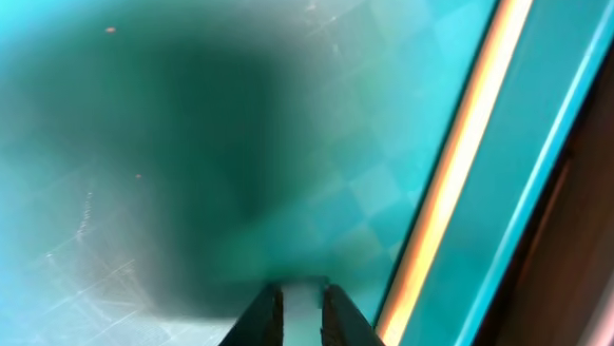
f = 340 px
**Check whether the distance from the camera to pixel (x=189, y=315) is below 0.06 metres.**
No

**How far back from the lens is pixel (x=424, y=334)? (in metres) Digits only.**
0.100

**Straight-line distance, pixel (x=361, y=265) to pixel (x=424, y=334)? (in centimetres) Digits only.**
2.8

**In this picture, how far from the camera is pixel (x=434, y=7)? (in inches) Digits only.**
3.3

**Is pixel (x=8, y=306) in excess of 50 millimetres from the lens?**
Yes

